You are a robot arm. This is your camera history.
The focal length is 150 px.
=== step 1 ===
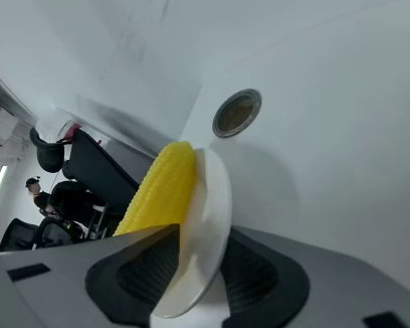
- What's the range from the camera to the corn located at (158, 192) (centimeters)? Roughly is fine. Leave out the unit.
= 12
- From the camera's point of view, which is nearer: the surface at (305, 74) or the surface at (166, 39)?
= surface at (305, 74)
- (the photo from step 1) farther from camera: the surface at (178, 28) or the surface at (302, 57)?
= surface at (178, 28)
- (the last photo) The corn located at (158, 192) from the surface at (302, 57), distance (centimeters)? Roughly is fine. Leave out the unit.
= 19
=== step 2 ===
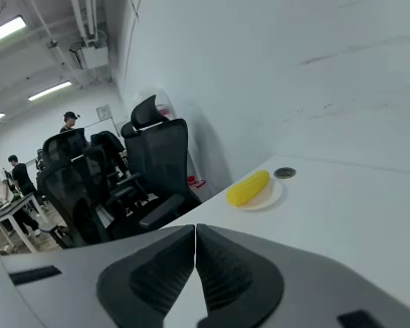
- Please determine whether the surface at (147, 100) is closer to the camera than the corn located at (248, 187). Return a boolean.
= false
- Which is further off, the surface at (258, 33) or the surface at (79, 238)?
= surface at (79, 238)
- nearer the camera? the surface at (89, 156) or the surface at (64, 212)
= surface at (64, 212)
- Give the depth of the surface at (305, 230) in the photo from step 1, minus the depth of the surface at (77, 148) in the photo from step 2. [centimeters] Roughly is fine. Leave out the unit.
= -69
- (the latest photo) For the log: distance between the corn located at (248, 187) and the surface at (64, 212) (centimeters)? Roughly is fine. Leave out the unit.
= 105
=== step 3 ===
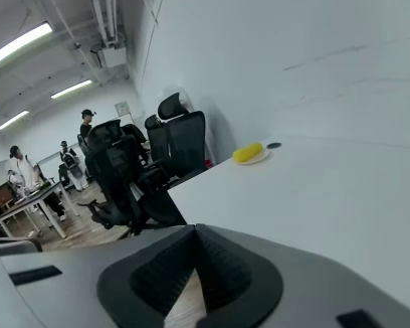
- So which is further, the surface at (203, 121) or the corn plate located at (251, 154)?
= surface at (203, 121)
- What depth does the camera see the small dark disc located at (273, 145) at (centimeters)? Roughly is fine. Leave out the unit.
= 68
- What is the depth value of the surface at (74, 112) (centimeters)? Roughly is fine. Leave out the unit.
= 373
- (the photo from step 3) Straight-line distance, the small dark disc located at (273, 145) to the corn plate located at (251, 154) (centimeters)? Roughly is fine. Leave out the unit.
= 15
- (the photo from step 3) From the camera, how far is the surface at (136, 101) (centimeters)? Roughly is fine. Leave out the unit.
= 459
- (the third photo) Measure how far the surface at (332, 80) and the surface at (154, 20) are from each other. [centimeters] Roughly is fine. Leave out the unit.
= 188
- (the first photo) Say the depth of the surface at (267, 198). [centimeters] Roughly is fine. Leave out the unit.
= 10
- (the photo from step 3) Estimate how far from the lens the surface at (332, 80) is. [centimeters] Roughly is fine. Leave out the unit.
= 42
